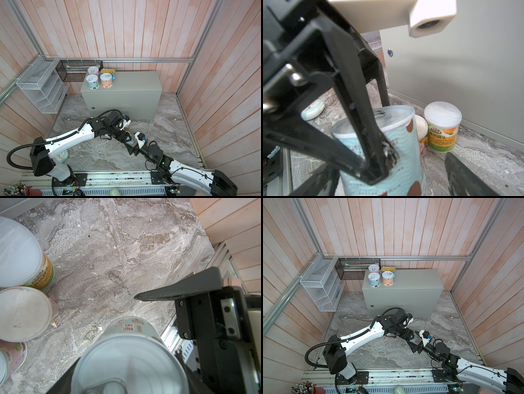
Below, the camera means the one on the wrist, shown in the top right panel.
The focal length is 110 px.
Q: Compute the depth of the orange-green can seen at (442, 132) in camera coordinates. Measure in centimeters. Use a full sentence.
A: Looking through the camera, the orange-green can seen at (442, 132) is about 22.3 centimeters away.
Q: What distance separates point (418, 82) from the camera (centimeters)? Use a full sentence.
A: The z-distance from the camera to point (418, 82) is 35.7 centimeters.
Q: Estimate, in the real 3D scene, the distance from point (445, 117) to the orange-green can seen at (442, 132). Measure in centimeters. Use a full sentence.
A: The 3D distance between point (445, 117) and the orange-green can seen at (442, 132) comes to 3.1 centimeters.
Q: Estimate the real-world distance between point (458, 181) and the teal wave-patterned can seen at (409, 156). Measure in centimeters. Use a full sentence.
A: Between point (458, 181) and the teal wave-patterned can seen at (409, 156), the distance is 3.9 centimeters.
Q: Between point (510, 170) and point (418, 82), how far is it (centimeters)? Use a full sentence.
A: The vector from point (418, 82) to point (510, 170) has a length of 27.0 centimeters.
Q: How far does point (401, 147) lie from the point of view of this shot (centimeters)? Use a full sentence.
A: Point (401, 147) sits 7.3 centimeters from the camera.
Q: From where this photo was taken, how far away is point (445, 117) (centimeters)? Use a full sentence.
A: The estimated depth of point (445, 117) from the camera is 22.6 centimeters.
Q: What margin of depth does point (314, 114) have over the teal wave-patterned can seen at (409, 156) (centimeters)? Use a full sentence.
A: The camera's distance to point (314, 114) is greater than its distance to the teal wave-patterned can seen at (409, 156) by 35.3 centimeters.
